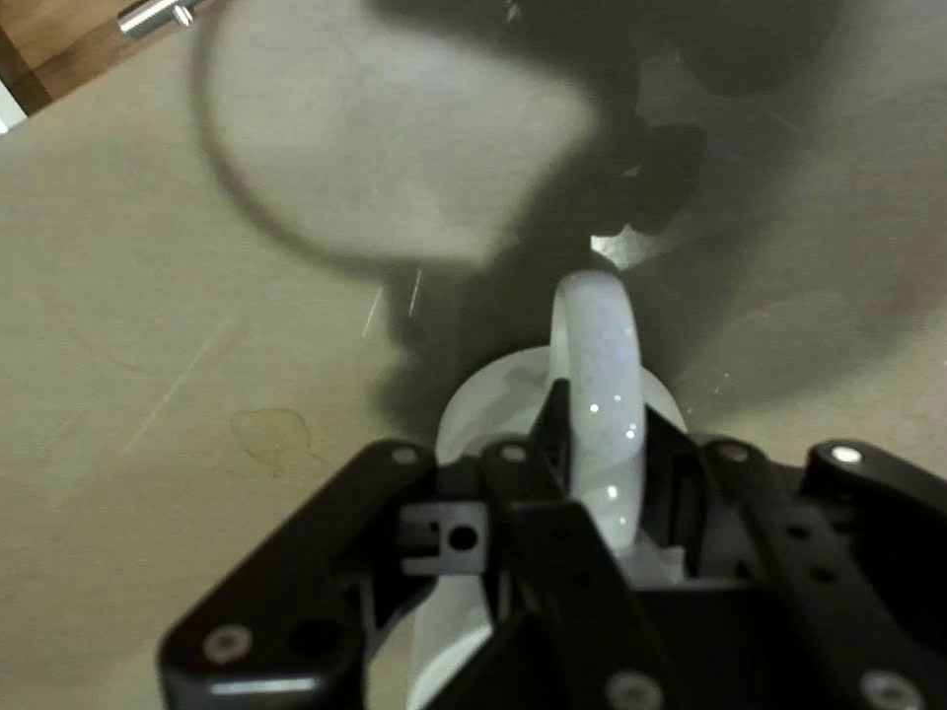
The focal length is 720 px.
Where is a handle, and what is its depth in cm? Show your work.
Position in the image: (593, 348)
Edge pixels: (569, 416), (643, 410)
Span in the image = √((643 − 569)² + (416 − 410)²) = 74 px
Physical span ≈ 1.5 cm
Distance = focal length × physical span ÷ span in the image = 720 × 1.5 ÷ 74 = 14.6 cm
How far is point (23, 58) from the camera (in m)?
1.076
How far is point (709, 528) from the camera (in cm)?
11.7
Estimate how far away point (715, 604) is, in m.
0.092
